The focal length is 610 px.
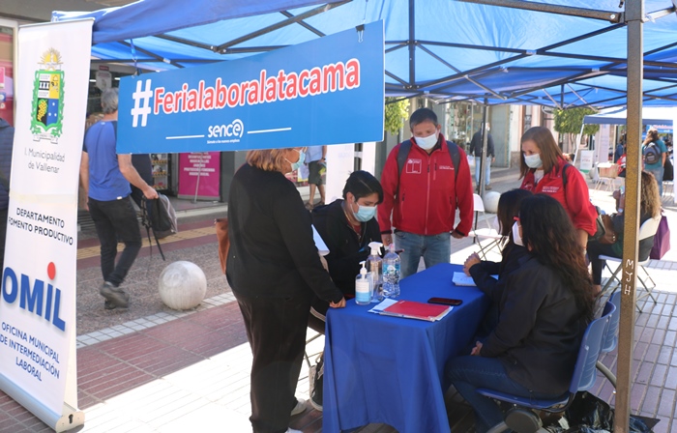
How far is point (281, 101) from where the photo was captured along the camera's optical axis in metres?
2.80

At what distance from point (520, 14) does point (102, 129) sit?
12.2 feet

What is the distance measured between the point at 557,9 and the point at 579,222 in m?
2.07

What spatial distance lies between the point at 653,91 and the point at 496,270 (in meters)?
5.78

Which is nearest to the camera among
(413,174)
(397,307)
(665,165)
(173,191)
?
(397,307)

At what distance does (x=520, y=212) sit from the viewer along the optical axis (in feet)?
10.2

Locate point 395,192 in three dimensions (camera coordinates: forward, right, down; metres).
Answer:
(4.94, 0.46, -0.19)

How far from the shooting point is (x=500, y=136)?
28.3m

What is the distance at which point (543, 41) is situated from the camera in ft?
17.2

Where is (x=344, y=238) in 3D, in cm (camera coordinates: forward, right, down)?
(376, 4, 13)

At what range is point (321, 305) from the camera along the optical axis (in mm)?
3750

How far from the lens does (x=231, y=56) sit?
567 cm

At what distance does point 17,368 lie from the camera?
3.93 meters

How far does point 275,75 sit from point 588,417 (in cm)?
253

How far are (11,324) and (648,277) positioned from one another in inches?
269

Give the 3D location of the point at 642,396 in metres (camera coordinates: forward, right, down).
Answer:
(4.24, 2.12, 1.25)

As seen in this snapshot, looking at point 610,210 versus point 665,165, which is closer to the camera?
point 610,210

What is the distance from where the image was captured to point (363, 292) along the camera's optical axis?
3355mm

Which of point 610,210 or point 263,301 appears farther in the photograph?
point 610,210

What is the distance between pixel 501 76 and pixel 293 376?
14.9 feet

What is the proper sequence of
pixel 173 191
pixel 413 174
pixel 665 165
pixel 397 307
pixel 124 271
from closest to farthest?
pixel 397 307 < pixel 413 174 < pixel 124 271 < pixel 173 191 < pixel 665 165

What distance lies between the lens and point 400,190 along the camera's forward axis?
488 cm

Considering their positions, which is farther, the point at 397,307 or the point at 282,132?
the point at 397,307
